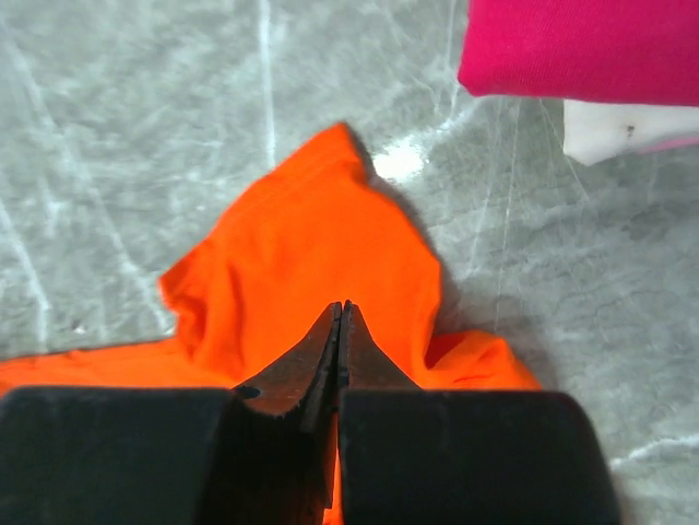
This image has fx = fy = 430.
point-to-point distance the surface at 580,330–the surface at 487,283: 46 mm
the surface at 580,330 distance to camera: 197 mm
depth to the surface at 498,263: 203 mm
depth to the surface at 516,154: 188 mm
